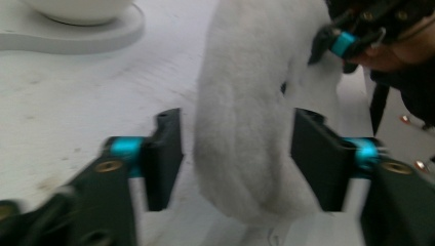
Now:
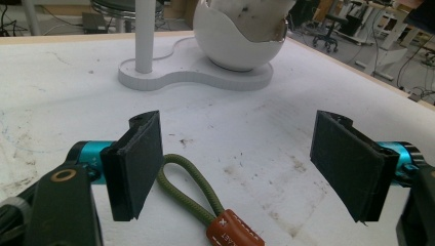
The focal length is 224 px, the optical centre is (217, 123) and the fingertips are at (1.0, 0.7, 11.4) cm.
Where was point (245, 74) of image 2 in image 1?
[103, 28]
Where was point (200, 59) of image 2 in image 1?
[24, 14]
